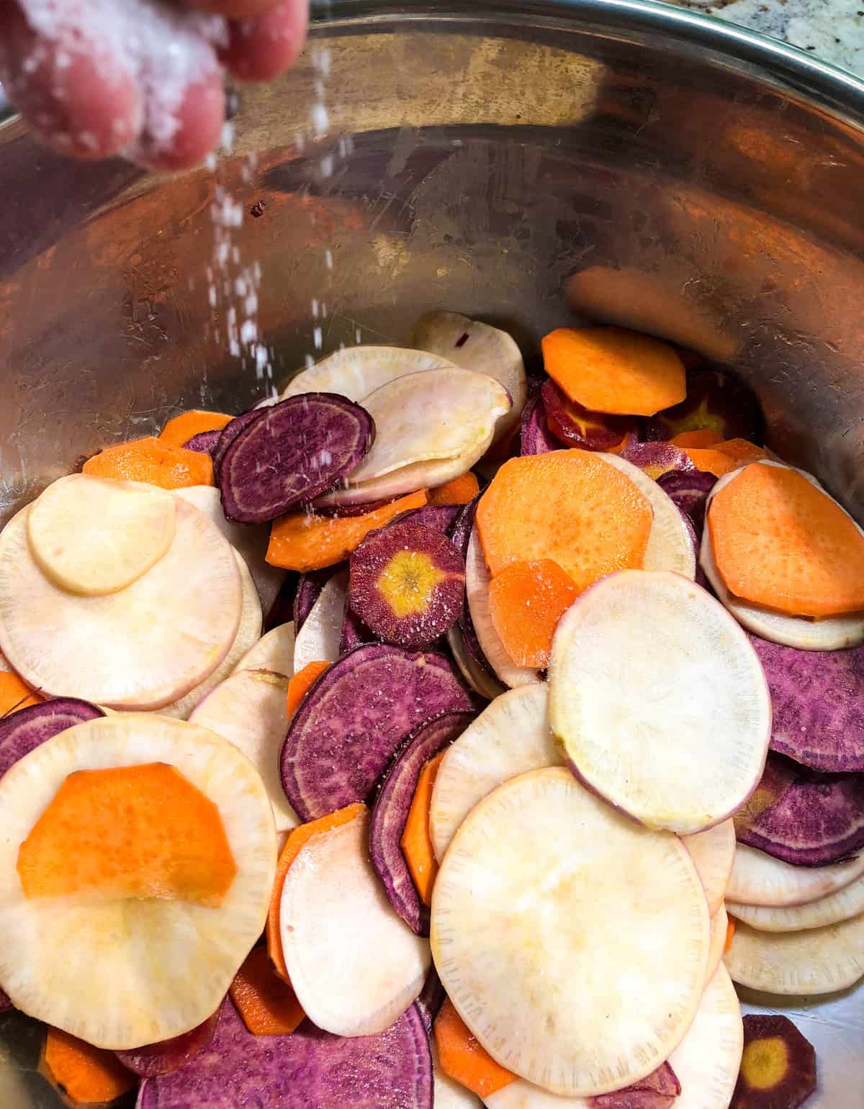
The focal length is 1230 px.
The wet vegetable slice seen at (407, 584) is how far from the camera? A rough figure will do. 31cm.
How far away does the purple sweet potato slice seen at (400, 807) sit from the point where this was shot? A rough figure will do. 30cm.
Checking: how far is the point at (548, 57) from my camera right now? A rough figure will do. 32cm.
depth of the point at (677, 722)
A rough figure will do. 29cm.
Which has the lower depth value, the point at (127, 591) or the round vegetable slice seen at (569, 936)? The round vegetable slice seen at (569, 936).
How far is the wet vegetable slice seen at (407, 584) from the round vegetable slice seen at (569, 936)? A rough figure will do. 9cm.
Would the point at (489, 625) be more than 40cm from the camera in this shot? Nope.
